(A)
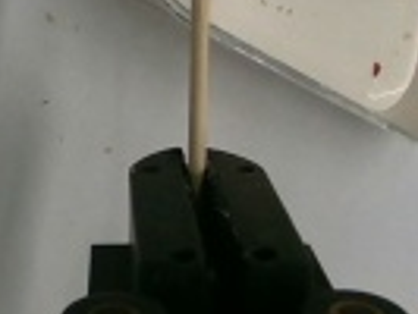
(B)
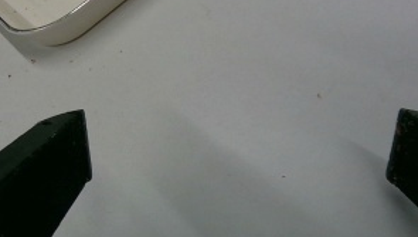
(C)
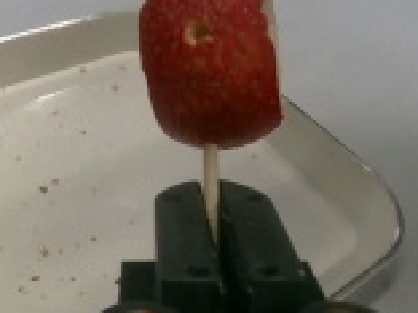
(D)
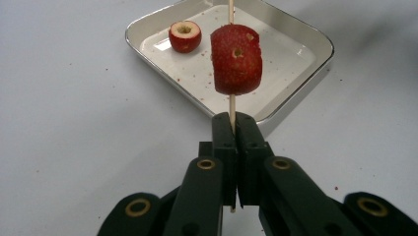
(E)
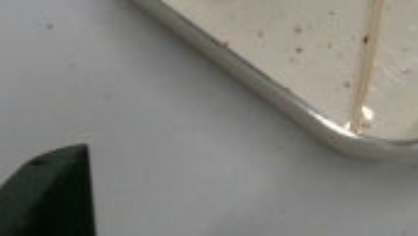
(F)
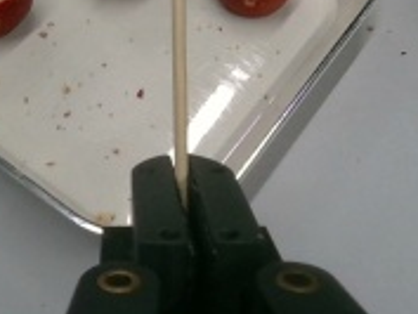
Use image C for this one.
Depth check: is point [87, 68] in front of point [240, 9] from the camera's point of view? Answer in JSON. {"value": false}
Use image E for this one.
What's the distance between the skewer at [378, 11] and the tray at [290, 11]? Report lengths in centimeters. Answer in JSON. {"value_cm": 3.3}
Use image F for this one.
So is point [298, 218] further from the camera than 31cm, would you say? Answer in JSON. {"value": false}
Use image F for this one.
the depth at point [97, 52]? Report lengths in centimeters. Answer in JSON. {"value_cm": 17.8}
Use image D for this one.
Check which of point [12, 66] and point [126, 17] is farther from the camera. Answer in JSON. {"value": "point [126, 17]"}
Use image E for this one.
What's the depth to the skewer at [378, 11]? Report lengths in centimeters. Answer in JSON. {"value_cm": 19.9}
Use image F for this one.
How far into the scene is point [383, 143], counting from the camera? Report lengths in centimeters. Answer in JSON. {"value_cm": 18.1}
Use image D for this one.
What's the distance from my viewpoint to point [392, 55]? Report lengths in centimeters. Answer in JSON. {"value_cm": 22.6}
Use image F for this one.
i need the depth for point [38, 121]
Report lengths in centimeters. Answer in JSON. {"value_cm": 16.2}
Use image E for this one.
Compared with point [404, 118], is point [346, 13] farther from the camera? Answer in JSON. {"value": true}
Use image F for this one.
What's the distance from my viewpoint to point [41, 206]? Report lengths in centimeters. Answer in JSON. {"value_cm": 15.1}
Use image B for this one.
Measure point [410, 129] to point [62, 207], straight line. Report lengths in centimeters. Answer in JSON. {"value_cm": 8.8}
